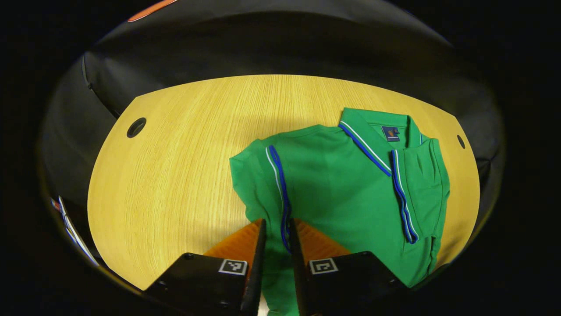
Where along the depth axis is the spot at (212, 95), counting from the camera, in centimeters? 22.2 cm.
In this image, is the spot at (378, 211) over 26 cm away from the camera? No.
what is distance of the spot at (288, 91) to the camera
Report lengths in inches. 8.7 in.
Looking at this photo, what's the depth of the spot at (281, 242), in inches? 5.0 in.
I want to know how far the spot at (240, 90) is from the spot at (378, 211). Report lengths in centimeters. 30.5 cm.
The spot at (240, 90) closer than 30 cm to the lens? Yes.
